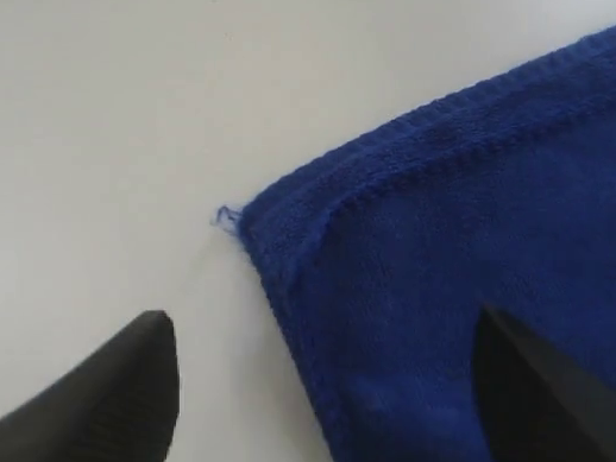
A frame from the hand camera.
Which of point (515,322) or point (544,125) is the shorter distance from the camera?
point (515,322)
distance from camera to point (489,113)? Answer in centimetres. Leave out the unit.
15.9
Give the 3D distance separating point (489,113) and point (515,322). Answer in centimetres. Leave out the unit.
7.1
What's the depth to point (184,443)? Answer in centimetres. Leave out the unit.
15.1
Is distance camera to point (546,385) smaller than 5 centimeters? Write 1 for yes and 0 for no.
0
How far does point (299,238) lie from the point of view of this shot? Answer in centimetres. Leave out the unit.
15.3
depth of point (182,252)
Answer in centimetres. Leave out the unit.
16.3
